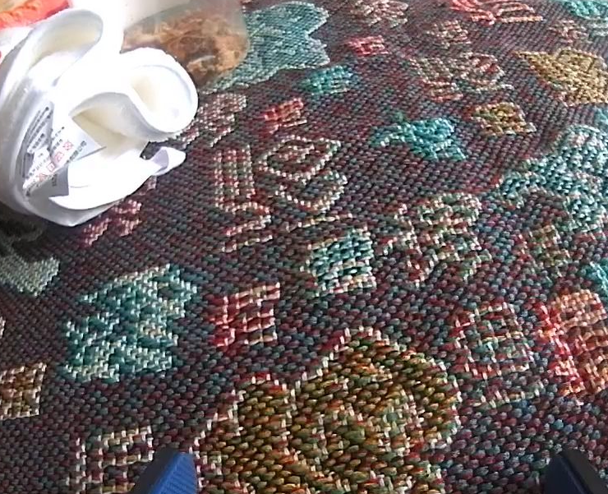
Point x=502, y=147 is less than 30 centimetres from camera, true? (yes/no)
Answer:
Yes
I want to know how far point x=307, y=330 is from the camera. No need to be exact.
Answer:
Approximately 15 centimetres
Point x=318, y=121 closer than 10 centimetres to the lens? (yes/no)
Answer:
No
